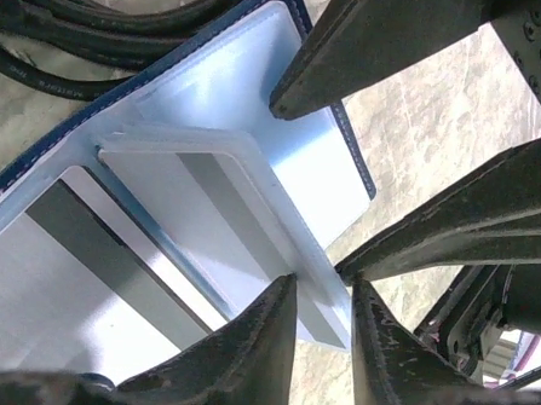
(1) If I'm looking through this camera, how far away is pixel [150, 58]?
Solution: 16.1 centimetres
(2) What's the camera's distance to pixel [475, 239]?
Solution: 13.6 centimetres
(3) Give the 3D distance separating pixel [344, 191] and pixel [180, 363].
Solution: 13.6 centimetres
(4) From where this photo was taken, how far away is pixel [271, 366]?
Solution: 9.8 centimetres
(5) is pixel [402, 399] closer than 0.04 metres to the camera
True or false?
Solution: false
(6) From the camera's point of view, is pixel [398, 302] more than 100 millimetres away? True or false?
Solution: true
